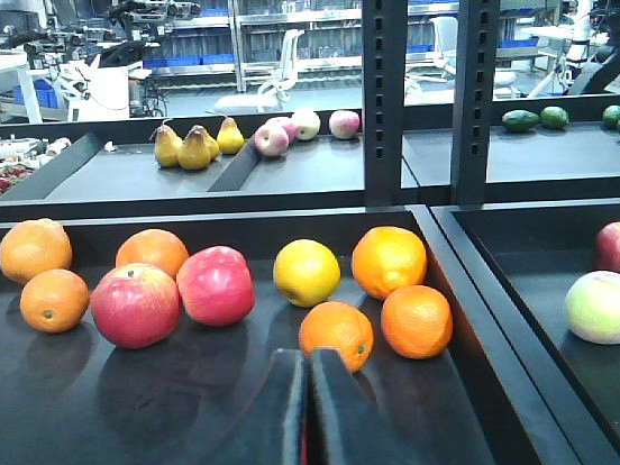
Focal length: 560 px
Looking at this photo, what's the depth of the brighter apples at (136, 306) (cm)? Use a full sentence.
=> The distance from the camera to the brighter apples at (136, 306) is 58.9 centimetres.
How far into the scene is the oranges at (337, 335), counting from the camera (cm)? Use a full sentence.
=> The distance between the lens and the oranges at (337, 335) is 53.0 centimetres.
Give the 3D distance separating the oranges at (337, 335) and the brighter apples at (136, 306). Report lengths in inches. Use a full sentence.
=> A string stretched from the oranges at (337, 335) to the brighter apples at (136, 306) would measure 8.5 inches.
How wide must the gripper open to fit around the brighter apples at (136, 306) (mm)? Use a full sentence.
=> Width-wise, the brighter apples at (136, 306) comes in at 91 millimetres.
